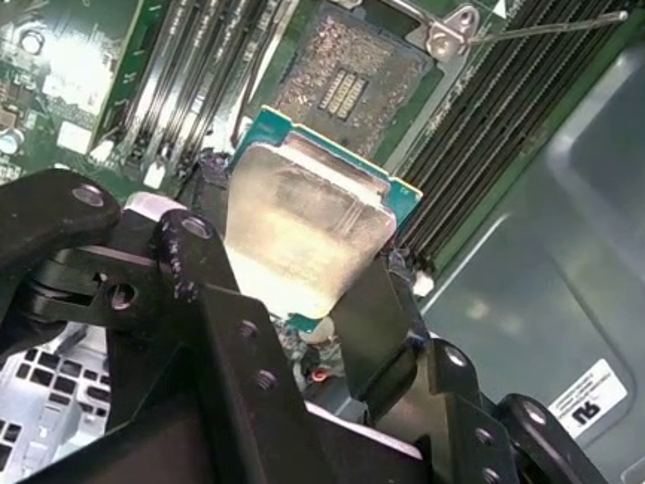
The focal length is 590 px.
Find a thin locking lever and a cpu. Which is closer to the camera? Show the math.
Thin locking lever: pixel (562, 27), depth ≈ 22.3 cm
Cpu: pixel (307, 213), depth ≈ 14.2 cm
Comparison: 14.2 < 22.3
Answer: cpu
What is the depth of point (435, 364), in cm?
11.4
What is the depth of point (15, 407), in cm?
30.4
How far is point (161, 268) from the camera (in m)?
0.104
